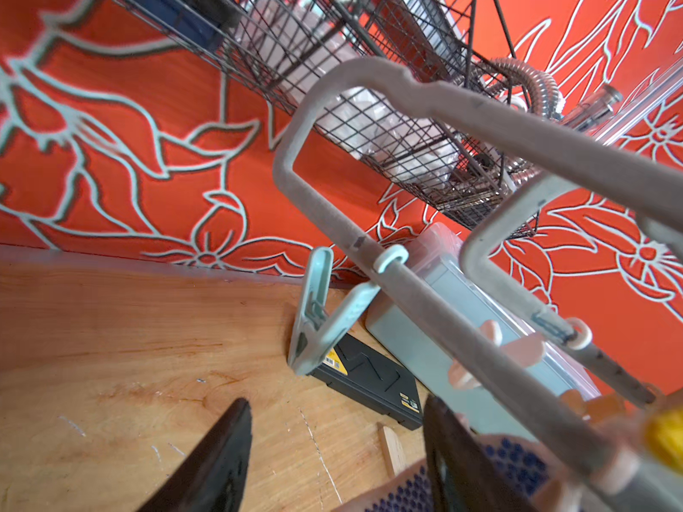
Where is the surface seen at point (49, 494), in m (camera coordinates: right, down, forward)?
(-0.196, 0.149, 0.192)

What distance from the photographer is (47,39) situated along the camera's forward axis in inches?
7.71

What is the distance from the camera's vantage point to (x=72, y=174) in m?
0.260

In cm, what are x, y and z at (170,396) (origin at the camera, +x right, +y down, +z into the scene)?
(-16.4, 12.6, 27.4)

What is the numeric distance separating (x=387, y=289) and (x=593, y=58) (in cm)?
65.1

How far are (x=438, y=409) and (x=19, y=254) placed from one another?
0.386m

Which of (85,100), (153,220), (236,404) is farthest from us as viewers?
(153,220)

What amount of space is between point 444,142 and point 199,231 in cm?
31.5

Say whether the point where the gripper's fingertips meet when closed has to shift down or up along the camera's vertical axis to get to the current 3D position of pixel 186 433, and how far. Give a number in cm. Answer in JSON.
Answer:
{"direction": "down", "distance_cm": 10.5}

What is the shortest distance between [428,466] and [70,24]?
1.074 ft

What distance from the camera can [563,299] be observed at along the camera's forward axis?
2.310ft

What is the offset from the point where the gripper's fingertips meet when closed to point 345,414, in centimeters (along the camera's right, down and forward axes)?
(0.8, 15.7, 30.6)

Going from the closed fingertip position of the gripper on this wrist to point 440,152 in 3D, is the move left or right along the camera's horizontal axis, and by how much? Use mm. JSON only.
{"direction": "right", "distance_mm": 75}

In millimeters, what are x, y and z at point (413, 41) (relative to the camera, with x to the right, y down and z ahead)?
(75, -209, 294)

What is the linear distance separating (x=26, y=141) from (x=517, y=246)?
91.6 centimetres

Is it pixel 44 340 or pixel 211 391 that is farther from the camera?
pixel 211 391

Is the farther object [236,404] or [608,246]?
[608,246]

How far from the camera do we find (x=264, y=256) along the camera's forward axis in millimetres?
469

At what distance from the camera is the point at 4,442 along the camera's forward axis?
192mm

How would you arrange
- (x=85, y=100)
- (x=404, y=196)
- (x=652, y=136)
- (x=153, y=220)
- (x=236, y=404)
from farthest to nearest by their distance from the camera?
(x=652, y=136)
(x=404, y=196)
(x=153, y=220)
(x=85, y=100)
(x=236, y=404)

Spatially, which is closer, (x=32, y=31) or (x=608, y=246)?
(x=32, y=31)

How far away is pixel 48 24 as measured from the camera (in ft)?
0.627

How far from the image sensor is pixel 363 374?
0.441 m

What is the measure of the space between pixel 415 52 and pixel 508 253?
641mm

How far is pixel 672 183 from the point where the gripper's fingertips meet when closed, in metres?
0.100

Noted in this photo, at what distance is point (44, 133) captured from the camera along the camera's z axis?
231 millimetres

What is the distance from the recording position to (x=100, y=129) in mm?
247
